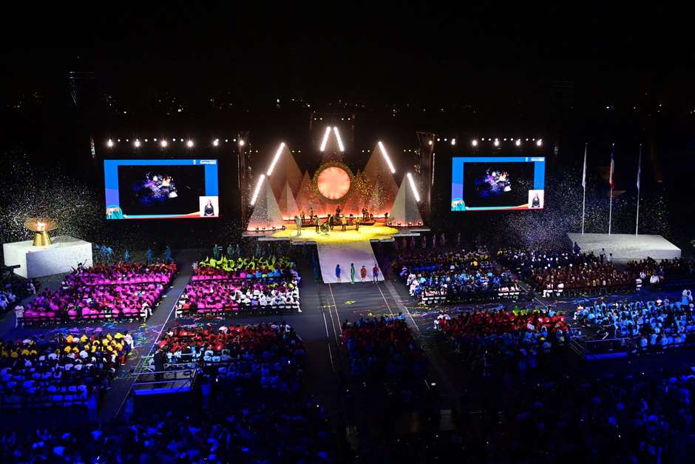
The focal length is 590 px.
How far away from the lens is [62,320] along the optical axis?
2116 centimetres

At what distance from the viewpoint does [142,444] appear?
10992 millimetres

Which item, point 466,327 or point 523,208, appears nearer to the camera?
point 466,327

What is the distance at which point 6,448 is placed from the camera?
36.9 feet

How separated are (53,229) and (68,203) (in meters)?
2.25

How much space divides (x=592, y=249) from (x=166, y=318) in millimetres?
21963

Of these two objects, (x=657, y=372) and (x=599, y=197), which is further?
(x=599, y=197)

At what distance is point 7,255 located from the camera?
28844 millimetres

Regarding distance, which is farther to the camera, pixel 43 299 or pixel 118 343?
pixel 43 299

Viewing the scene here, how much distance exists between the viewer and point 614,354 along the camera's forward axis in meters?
17.8

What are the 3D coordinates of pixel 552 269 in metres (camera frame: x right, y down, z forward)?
(8.93, 1.64, 25.56)

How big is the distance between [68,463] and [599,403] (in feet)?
35.1

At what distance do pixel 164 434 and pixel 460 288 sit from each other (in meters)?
14.7

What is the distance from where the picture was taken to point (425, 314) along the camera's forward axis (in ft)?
72.5

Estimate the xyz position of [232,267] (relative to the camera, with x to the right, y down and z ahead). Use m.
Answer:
(-5.20, 1.60, 26.53)

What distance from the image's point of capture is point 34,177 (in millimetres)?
31188

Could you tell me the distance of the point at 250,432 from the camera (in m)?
11.5

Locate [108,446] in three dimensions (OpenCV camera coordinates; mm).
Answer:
(-4462, 4000, 10953)

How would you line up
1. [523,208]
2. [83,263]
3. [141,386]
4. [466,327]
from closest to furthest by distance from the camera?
[141,386], [466,327], [83,263], [523,208]

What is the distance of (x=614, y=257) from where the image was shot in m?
30.3

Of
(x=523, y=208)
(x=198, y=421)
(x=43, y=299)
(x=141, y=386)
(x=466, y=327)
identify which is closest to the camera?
(x=198, y=421)

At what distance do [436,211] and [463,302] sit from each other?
1193 cm

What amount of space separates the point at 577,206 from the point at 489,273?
1428 cm
